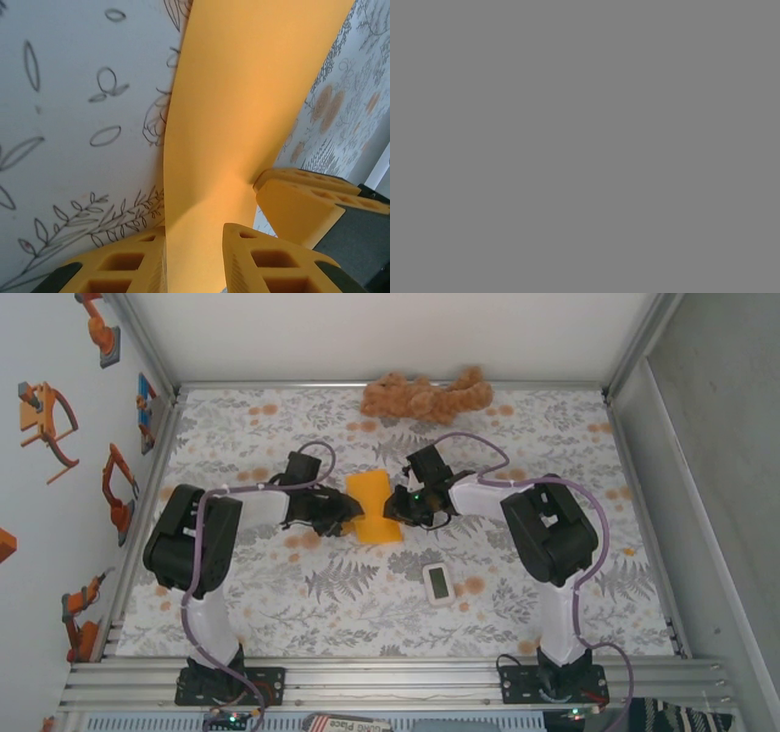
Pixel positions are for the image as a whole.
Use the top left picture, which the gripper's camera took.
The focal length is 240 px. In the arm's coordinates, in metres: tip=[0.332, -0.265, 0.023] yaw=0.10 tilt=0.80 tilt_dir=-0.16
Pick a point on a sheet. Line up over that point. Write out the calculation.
Sheet: pixel (243, 104)
Spot straight below the gripper: (180, 221)
Error right in the image ≈ 0.038 m
Error up in the image ≈ 0.039 m
Image right, in the arm's axes = (cos(yaw), sin(yaw)) = (cos(0.10), sin(0.10)) = (0.995, 0.100)
Image up, in the arm's axes = (-sin(yaw), cos(yaw)) = (-0.100, 0.995)
Move = error right × image right + error up × image up = 0.038 × (0.995, 0.100) + 0.039 × (-0.100, 0.995) = (0.034, 0.043) m
Goal = tip + move = (0.332, -0.265) + (0.034, 0.043) = (0.366, -0.222) m
Distance to move = √(0.034² + 0.043²) = 0.055 m
Lined up already (within 0.02 m)? 0.055 ≥ 0.02, so no
